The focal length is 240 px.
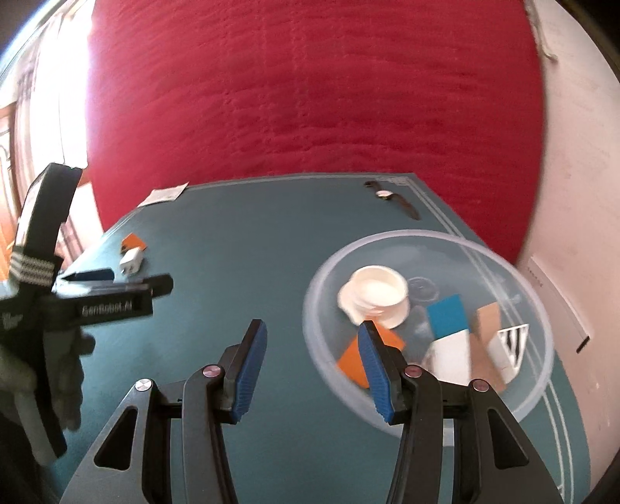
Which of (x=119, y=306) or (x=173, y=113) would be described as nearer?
(x=119, y=306)

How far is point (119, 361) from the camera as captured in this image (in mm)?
166

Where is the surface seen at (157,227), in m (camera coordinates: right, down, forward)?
(-0.318, -0.075, 0.418)

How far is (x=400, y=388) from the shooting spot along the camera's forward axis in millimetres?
68

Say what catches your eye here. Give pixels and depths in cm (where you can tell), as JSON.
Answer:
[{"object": "charger", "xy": [131, 262], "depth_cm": 27.7}, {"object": "orange block", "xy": [132, 240], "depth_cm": 33.3}, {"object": "white cup", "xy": [378, 292], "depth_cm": 20.1}, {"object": "clear plastic bowl", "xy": [519, 271]}]

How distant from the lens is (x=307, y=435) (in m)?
0.127

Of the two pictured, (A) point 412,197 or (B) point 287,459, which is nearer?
(B) point 287,459

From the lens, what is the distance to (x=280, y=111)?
52.3cm

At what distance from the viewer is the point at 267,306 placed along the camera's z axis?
0.230m

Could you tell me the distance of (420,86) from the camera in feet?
1.427

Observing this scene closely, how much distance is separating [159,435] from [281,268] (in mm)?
235

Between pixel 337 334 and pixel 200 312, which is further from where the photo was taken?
pixel 200 312

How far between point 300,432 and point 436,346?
10.6 cm

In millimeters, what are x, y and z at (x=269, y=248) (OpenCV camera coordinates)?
(-54, -20, 315)

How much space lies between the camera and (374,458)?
0.110 meters

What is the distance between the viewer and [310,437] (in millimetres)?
126

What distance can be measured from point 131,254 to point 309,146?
48.4cm

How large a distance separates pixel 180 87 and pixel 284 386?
772 millimetres
